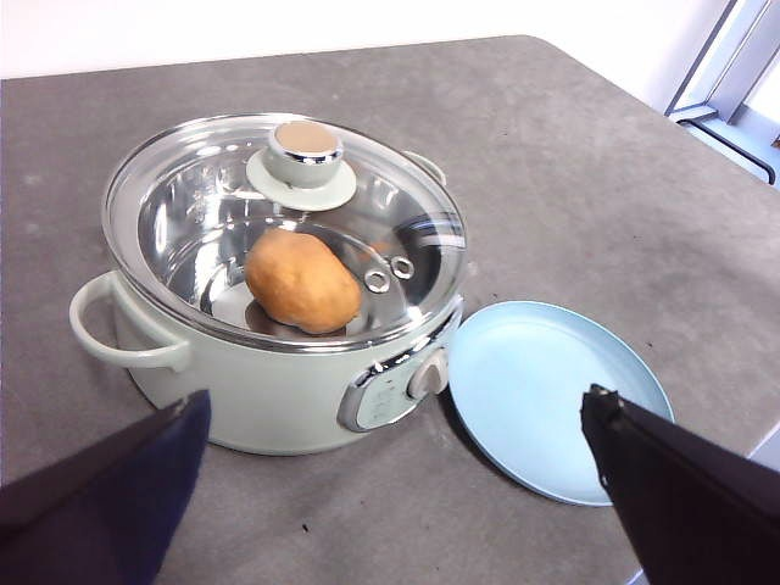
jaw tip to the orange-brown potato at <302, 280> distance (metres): 0.26
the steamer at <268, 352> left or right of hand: left
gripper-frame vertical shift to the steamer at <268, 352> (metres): down 0.06
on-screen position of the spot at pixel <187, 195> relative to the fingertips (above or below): above
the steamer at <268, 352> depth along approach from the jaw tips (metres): 0.16
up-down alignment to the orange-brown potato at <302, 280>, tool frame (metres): down 0.05
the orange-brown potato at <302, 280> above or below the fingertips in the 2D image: above
